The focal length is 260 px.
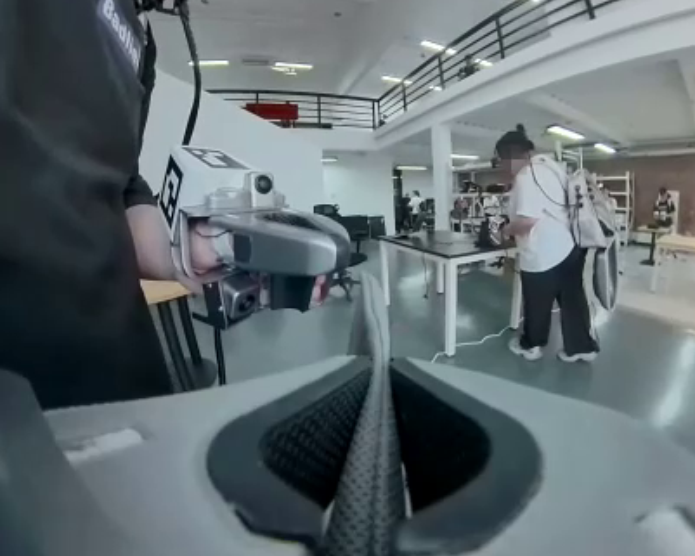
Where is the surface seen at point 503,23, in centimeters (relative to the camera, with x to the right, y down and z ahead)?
(205.5, -341.7, 208.0)

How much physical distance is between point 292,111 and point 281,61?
267.9 cm

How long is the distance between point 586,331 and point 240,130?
4.756 m

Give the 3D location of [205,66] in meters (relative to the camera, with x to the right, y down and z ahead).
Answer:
(-4.450, -5.875, 5.720)

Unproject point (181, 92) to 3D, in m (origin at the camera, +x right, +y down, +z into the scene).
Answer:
(-2.607, -2.593, 2.998)

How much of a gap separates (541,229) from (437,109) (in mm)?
3315

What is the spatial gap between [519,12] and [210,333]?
5.387 m

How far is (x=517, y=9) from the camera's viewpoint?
184.5 cm

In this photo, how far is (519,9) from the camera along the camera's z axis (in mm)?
1826

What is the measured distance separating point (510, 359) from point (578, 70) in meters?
2.817

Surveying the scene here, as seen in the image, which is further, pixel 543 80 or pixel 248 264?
pixel 543 80

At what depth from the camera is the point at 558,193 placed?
1.205 metres

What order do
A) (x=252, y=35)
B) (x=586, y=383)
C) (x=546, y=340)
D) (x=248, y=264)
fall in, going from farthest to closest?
(x=252, y=35), (x=546, y=340), (x=586, y=383), (x=248, y=264)

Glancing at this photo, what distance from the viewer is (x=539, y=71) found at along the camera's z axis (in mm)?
1791

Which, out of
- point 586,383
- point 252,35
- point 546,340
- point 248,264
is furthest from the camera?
point 252,35

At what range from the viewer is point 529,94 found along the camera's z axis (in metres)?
2.150

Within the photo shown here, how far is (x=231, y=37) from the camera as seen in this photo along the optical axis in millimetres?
4711

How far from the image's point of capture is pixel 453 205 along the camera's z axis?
13.231 ft

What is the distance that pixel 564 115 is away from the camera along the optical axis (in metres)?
2.785

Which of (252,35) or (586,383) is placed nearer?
(586,383)

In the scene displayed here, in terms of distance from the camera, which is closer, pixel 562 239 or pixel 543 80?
pixel 562 239

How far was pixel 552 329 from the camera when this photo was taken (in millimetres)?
1902

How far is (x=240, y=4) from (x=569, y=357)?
8.010m
